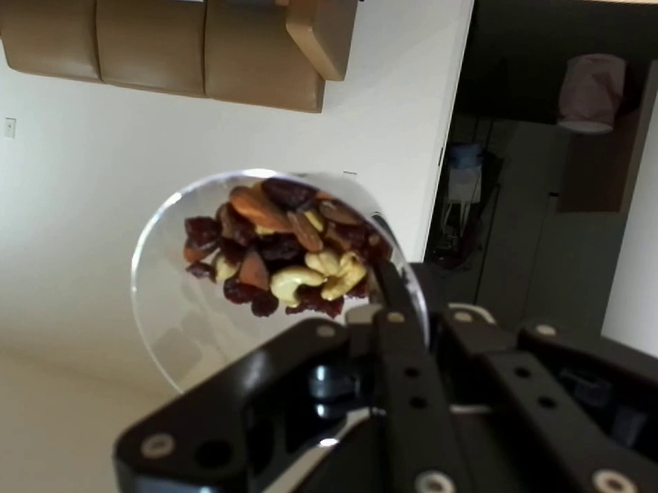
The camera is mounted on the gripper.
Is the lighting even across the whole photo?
No, the left side is bright while the area at the upper right is quite dark.

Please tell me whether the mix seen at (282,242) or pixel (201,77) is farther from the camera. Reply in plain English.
Seen from the camera, of the mix seen at (282,242) and pixel (201,77) the further one is pixel (201,77).

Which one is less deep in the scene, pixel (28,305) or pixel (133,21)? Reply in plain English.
In the comparison between pixel (28,305) and pixel (133,21), the closer to the camera is pixel (133,21).

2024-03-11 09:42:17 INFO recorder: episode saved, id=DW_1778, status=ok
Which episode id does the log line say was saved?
The log line says the saved episode id was DW_1778.

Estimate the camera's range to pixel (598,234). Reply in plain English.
The camera is separated from pixel (598,234) by 3.49 m.

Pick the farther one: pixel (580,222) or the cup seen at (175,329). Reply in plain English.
Of pixel (580,222) and the cup seen at (175,329), the more distant from the viewpoint is pixel (580,222).

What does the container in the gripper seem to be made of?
It seems to be made of clear plastic or glass.

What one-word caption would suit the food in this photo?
Snack

